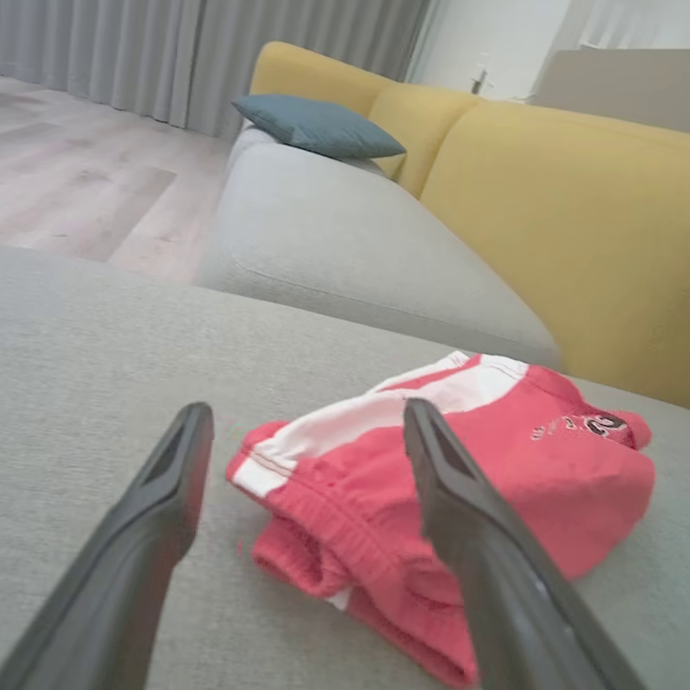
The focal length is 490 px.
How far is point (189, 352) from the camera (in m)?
0.34
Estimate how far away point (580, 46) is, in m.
1.60
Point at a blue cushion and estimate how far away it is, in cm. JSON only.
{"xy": [311, 124], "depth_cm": 158.6}
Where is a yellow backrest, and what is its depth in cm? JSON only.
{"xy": [687, 251], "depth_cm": 63.0}
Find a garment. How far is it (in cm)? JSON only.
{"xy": [320, 465], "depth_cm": 20.7}
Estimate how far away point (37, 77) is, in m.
3.24
